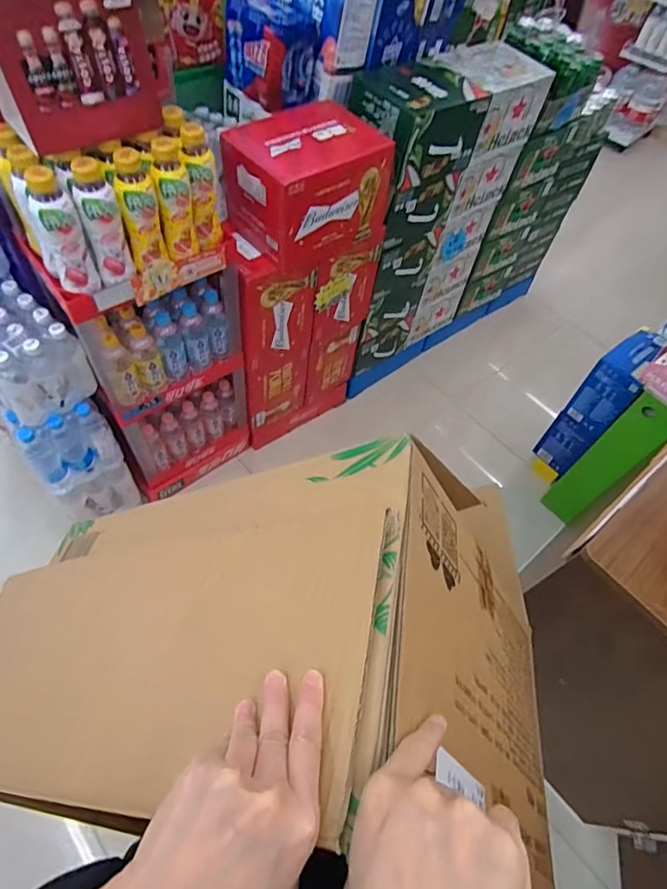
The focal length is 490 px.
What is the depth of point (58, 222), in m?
0.78
